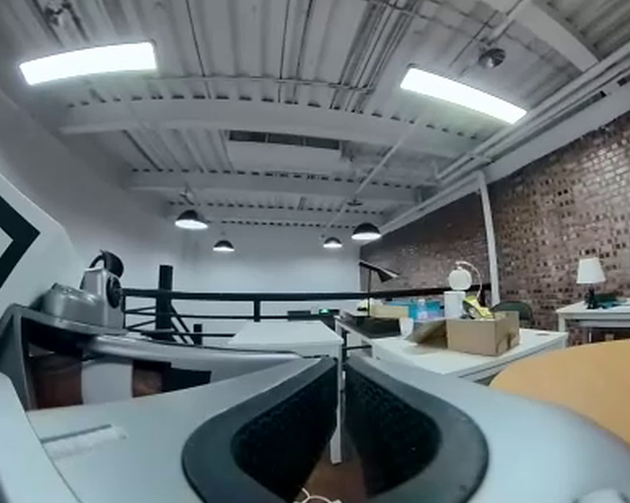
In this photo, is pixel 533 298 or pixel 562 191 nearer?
pixel 562 191

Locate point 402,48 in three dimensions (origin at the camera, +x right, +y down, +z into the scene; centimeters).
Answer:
(71.0, -171.1, 158.2)

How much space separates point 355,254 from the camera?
5613 mm

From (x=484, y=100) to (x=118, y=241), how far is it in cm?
513.1

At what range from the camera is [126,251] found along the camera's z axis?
3776 mm

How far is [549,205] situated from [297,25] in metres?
3.03

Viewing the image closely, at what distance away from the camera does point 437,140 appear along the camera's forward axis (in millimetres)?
2666

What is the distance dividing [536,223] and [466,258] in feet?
4.22

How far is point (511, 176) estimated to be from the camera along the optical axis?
242.2 centimetres

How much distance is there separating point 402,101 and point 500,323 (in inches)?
96.05

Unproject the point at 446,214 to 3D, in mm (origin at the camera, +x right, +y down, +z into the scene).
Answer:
(2249, -627, 3782)

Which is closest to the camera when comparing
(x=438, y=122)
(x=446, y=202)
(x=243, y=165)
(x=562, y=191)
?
(x=562, y=191)

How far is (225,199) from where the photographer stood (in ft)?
16.28

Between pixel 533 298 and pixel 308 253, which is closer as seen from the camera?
pixel 533 298

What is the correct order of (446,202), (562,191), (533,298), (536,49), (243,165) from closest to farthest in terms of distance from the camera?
(536,49) → (562,191) → (533,298) → (243,165) → (446,202)

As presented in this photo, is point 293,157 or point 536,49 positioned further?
point 293,157

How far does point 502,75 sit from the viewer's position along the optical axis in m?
1.63

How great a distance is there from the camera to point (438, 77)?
1.26m

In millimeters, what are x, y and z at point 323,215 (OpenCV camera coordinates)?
(177, -800, 5402)

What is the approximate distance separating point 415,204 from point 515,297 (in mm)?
2655

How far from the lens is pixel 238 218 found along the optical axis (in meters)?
5.13

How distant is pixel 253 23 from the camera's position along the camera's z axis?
1.43 metres

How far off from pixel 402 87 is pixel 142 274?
16.893ft
